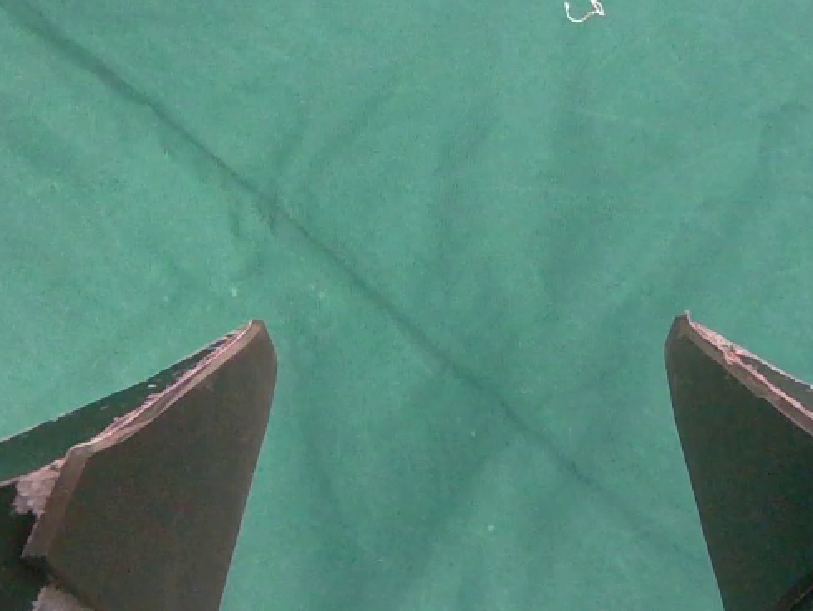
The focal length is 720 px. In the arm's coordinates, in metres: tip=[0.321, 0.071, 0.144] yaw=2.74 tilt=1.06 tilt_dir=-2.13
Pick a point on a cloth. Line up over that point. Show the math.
Cloth: at (193, 93)
Where the gripper would land: (381, 353)
Error right in the image ≈ -0.074 m
Error up in the image ≈ 0.097 m
Image right, in the arm's axes = (cos(yaw), sin(yaw)) = (cos(2.74), sin(2.74)) = (-0.920, 0.391)
Image up, in the arm's axes = (-sin(yaw), cos(yaw)) = (-0.391, -0.920)
Move = error right × image right + error up × image up = -0.074 × (-0.920, 0.391) + 0.097 × (-0.391, -0.920) = (0.030, -0.118) m
Target = tip + move = (0.321, 0.071) + (0.030, -0.118) = (0.351, -0.047) m
Length of the move = √(0.030² + (-0.118)²) = 0.122 m
Lined up before the move (within 0.02 m)? 0.122 ≥ 0.02, so no
